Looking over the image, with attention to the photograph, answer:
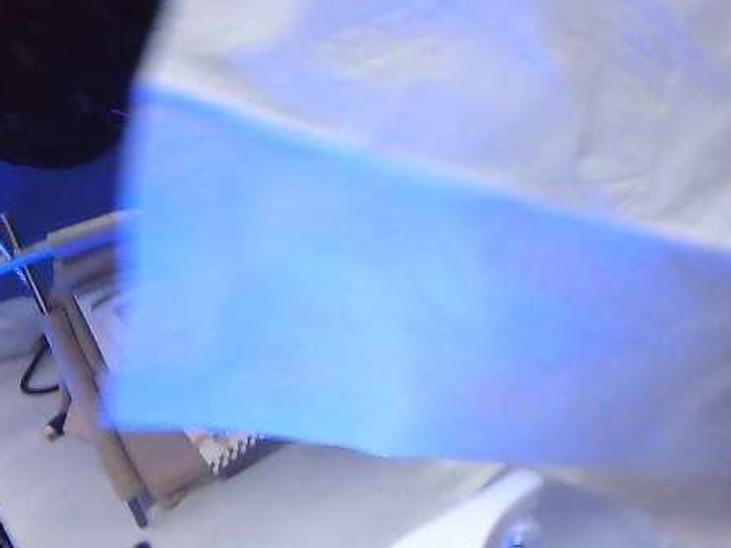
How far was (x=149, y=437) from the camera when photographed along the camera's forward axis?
1.338ft

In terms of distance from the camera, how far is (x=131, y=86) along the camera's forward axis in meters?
0.25

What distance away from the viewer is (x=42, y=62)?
0.800ft

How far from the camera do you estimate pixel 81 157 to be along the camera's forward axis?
0.847 feet

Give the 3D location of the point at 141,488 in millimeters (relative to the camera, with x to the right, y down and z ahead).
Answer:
(-121, 117, 409)

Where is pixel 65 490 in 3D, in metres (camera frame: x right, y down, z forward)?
(-0.179, 0.129, 0.452)

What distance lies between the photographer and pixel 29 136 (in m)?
0.25

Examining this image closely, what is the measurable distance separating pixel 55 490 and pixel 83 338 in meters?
0.11

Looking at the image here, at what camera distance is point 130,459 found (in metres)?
0.41

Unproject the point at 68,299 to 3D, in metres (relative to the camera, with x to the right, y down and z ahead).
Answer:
(-0.159, 0.014, 0.405)

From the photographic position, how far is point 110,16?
241mm

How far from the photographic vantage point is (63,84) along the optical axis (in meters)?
0.25

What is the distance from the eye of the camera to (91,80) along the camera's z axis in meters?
0.25
